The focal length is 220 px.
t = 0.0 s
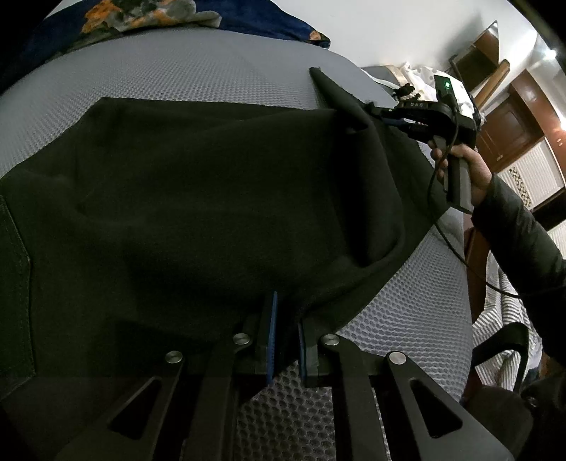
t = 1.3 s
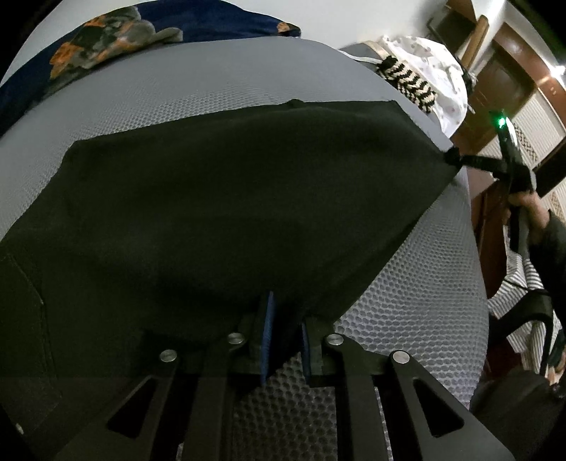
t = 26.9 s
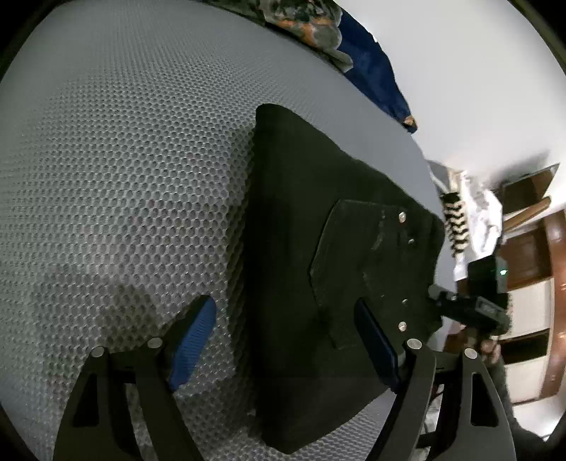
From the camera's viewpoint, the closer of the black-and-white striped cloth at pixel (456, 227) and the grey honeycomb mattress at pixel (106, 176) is the grey honeycomb mattress.
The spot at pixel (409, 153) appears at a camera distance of 47.4 cm.
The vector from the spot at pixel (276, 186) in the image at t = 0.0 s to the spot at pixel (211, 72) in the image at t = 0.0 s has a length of 18.6 cm.
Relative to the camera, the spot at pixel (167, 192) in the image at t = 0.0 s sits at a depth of 12.0 cm.
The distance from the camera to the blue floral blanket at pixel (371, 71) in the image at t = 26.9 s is 35.0 cm.
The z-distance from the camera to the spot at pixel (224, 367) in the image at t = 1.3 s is 6.4 cm.
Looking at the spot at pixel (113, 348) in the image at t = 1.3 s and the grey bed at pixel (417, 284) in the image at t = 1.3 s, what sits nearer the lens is the spot at pixel (113, 348) in the image at t = 1.3 s.
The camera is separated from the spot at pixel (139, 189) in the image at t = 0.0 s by 11.3 cm.
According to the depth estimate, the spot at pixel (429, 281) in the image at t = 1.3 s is 16.3 cm from the camera.
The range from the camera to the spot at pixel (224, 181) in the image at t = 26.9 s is 12.2 cm.
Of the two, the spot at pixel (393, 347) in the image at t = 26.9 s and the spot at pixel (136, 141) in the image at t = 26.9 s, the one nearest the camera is the spot at pixel (393, 347) in the image at t = 26.9 s.
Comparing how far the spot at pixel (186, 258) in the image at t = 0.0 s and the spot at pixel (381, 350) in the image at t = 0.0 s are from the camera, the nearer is the spot at pixel (186, 258) in the image at t = 0.0 s.
